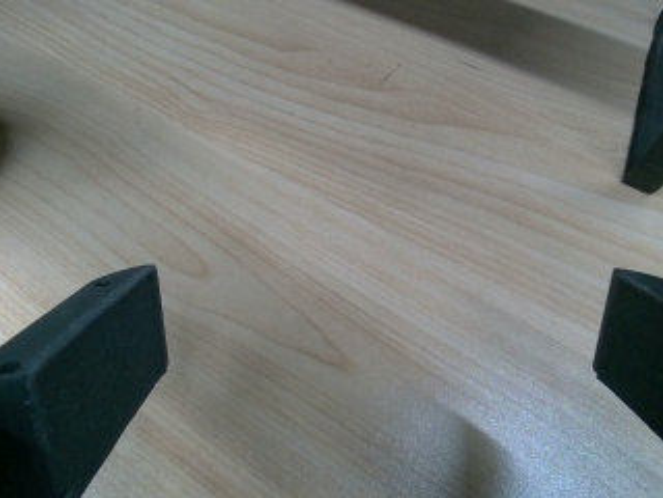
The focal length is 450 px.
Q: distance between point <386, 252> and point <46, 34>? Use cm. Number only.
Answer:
28.4
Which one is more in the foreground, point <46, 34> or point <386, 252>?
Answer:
point <386, 252>
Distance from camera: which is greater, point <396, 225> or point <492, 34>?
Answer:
point <492, 34>
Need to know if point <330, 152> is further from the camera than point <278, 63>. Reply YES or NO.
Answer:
NO
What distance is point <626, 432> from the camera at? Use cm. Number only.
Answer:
16.0
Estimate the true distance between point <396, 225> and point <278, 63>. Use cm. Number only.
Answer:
15.8
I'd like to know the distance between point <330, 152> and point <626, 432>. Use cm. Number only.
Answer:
18.5
